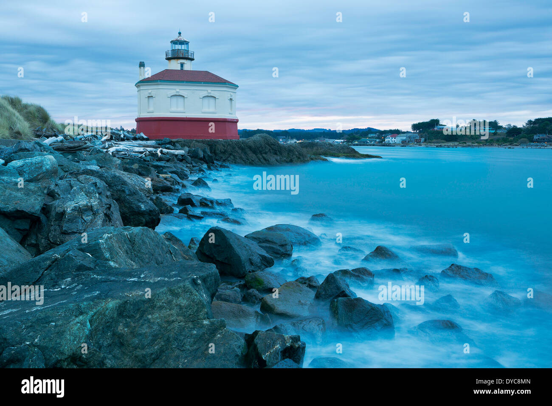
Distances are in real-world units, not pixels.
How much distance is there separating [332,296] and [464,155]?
208 ft

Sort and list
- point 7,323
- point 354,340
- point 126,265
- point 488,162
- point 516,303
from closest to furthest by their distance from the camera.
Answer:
point 7,323 < point 126,265 < point 354,340 < point 516,303 < point 488,162

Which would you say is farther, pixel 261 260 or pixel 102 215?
pixel 261 260

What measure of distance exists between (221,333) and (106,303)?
0.86m

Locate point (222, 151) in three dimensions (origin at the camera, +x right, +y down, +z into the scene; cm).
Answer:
(-386, -368, 2908)

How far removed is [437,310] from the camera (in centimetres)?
548

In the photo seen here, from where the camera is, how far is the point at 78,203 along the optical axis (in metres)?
5.14

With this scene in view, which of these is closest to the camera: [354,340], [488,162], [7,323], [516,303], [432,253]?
[7,323]

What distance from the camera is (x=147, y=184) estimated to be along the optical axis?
8.66m

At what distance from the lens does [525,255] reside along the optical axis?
8852mm

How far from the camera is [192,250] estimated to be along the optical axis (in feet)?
21.8

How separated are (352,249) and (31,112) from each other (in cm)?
1853

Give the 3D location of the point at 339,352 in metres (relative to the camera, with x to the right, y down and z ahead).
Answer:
(0.67, 1.58, 4.27)

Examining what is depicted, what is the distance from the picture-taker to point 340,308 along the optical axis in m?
4.71

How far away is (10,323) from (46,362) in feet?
1.16

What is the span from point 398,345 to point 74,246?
3507 mm

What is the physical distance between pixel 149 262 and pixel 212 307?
0.85m

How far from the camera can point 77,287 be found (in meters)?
3.07

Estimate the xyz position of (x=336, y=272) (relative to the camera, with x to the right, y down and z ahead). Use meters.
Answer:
(0.96, 1.10, 6.36)

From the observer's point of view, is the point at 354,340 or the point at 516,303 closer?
the point at 354,340

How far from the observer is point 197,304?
121 inches

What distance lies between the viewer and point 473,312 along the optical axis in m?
5.48

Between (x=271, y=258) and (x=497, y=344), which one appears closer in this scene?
(x=497, y=344)
